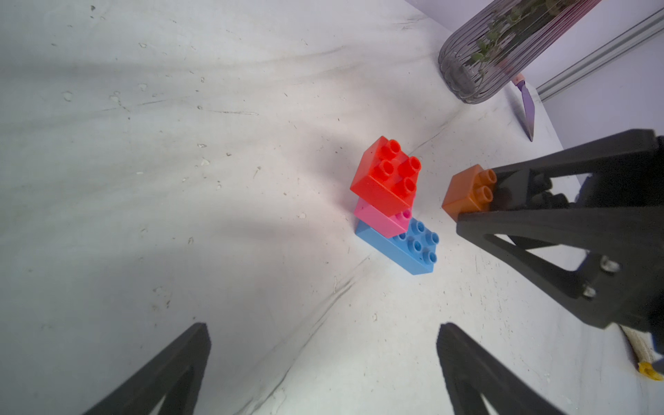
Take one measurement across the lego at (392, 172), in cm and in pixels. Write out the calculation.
Physical size: about 3.6 cm
Edge pixels: (370, 204), (406, 154)
Size in pixels = sqrt((406 - 370)^2 + (204 - 154)^2) = 62 px
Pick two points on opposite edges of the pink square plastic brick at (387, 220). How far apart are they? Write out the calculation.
Physical size: about 3.6 cm
Edge pixels: (354, 213), (408, 225)
Size in pixels = sqrt((408 - 354)^2 + (225 - 213)^2) = 55 px
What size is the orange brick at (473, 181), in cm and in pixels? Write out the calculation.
Physical size: about 3.2 cm
Edge pixels: (463, 212), (480, 165)
Size in pixels = sqrt((480 - 463)^2 + (212 - 165)^2) = 50 px
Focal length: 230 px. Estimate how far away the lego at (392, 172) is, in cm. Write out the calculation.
Distance = focal length * physical size / size in pixels = 230 * 3.6 / 62 = 13.4 cm
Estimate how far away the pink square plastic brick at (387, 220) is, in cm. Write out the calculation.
Distance = focal length * physical size / size in pixels = 230 * 3.6 / 55 = 15.1 cm
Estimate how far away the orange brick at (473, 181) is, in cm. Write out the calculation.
Distance = focal length * physical size / size in pixels = 230 * 3.2 / 50 = 14.7 cm
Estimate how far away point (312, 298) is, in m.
0.15
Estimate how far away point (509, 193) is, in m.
0.14
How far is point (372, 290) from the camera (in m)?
0.17
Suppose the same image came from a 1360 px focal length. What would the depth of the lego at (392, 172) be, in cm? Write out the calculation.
Distance = focal length * physical size / size in pixels = 1360 * 3.6 / 62 = 79.0 cm
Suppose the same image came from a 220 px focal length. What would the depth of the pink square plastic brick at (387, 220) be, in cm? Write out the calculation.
Distance = focal length * physical size / size in pixels = 220 * 3.6 / 55 = 14.4 cm
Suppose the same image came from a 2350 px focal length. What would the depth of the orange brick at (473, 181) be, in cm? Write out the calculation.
Distance = focal length * physical size / size in pixels = 2350 * 3.2 / 50 = 150.4 cm
